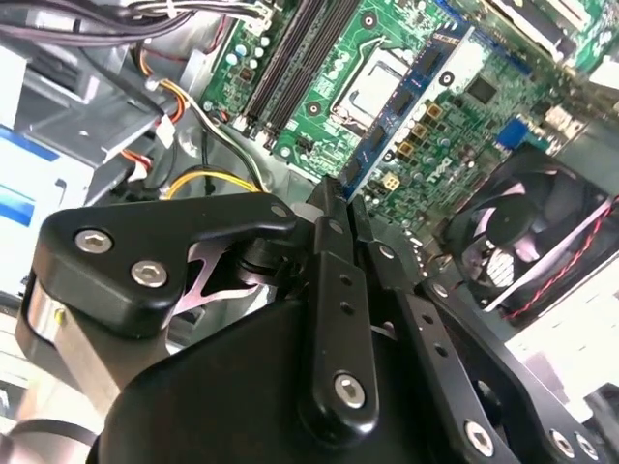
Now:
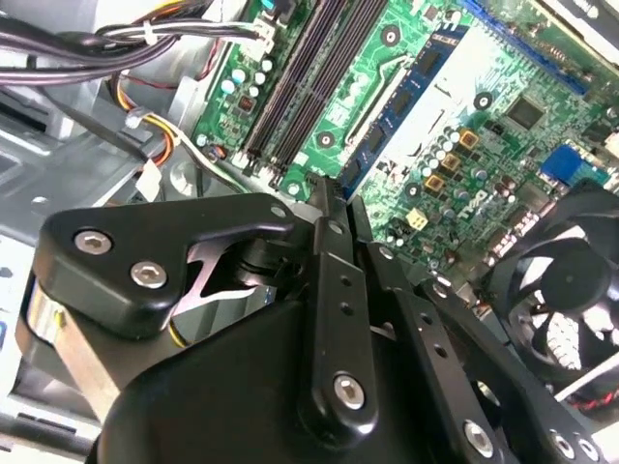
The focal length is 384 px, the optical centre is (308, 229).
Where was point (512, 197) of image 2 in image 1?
[471, 163]
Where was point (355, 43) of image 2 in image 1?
[339, 25]
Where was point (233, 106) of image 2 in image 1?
[235, 77]
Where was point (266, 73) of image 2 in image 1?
[264, 48]
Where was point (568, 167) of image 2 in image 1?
[518, 138]
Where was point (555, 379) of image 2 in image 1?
[489, 295]
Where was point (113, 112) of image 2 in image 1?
[136, 75]
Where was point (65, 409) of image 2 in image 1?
hidden
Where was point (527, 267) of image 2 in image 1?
[480, 218]
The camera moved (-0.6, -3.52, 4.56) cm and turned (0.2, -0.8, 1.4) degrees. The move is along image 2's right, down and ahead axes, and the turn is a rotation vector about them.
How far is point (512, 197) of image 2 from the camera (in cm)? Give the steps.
Match in image 1: (471, 163)
Lens distortion: small
With the camera's turn undone = (471, 163) rotated by (-0.2, 0.8, -1.4) degrees = (476, 160)
Parallax in y = 160 − 197 = -37 px
Pixels from centre = 160 − 229 = -69 px
Depth = (focal length × move down − pixels from centre × move ahead) / parallax = (384 × (-3.52) − (-69) × 4.56) / (-37) = (-1351.68 − (-314.64)) / (-37) = -1037.04 / (-37) = 28.0 cm
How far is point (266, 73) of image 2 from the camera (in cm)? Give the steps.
Match in image 1: (264, 48)
Lens distortion: small
With the camera's turn undone = (264, 48) rotated by (-0.2, 0.8, -1.4) degrees = (265, 51)
Parallax in y = 51 − 73 = -22 px
Pixels from centre = 51 − 229 = -178 px
Depth = (focal length × move down − pixels from centre × move ahead) / parallax = (384 × (-3.52) − (-178) × 4.56) / (-22) = (-1351.68 − (-811.68)) / (-22) = -540 / (-22) = 24.5 cm
